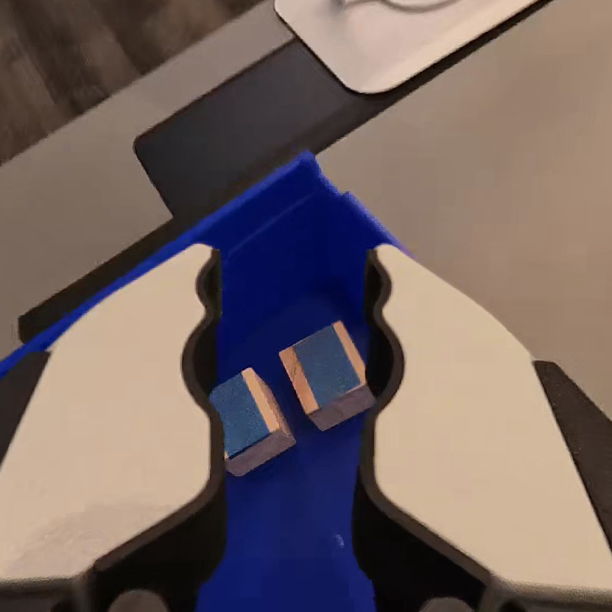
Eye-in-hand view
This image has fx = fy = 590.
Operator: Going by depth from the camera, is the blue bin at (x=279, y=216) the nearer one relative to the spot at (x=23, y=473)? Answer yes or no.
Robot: No.
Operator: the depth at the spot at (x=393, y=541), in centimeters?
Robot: It's about 7.1 centimeters away.
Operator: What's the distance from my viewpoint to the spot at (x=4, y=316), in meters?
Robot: 0.432 meters from the camera.
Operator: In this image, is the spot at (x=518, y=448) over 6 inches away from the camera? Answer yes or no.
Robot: No.
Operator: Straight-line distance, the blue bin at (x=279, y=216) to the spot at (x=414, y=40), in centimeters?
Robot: Around 22.6 centimeters, point to point.
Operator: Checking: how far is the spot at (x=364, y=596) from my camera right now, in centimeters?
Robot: 29.9 centimeters, roughly.
